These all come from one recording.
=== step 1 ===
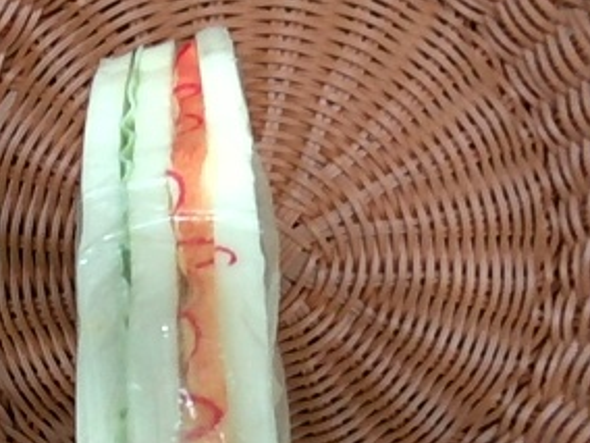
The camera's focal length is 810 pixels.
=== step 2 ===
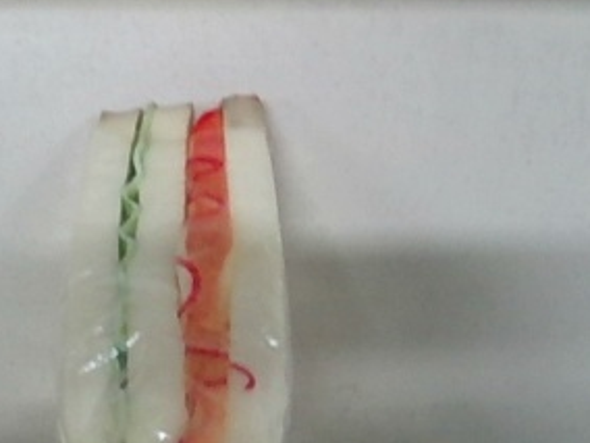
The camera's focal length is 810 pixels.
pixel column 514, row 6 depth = 23.4 centimetres
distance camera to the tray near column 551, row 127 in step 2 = 23.9 centimetres
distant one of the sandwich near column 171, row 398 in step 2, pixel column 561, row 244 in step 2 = pixel column 561, row 244 in step 2
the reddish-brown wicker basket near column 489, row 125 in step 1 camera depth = 29.0 centimetres
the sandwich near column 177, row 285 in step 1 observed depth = 20.2 centimetres
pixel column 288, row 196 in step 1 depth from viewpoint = 28.5 centimetres
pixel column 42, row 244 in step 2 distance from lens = 22.9 centimetres
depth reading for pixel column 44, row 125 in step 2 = 22.6 centimetres
